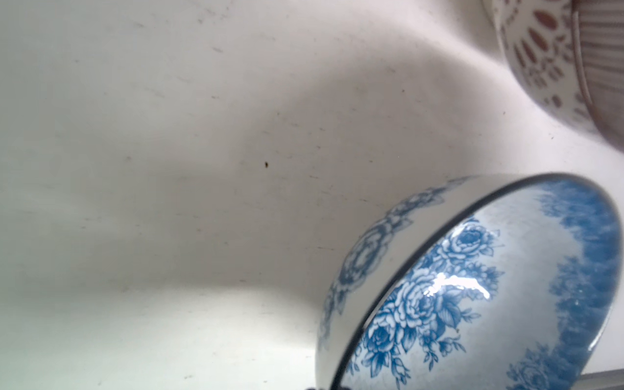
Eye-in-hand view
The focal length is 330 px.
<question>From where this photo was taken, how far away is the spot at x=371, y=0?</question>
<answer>About 105 millimetres.</answer>
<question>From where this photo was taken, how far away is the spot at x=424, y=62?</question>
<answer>About 117 millimetres.</answer>
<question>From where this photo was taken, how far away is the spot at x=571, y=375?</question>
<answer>About 123 millimetres.</answer>
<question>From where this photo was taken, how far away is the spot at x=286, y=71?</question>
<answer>About 104 millimetres.</answer>
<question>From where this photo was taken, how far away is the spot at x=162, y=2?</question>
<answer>About 90 millimetres.</answer>
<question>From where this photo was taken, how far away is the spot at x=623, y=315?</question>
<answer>About 247 millimetres.</answer>
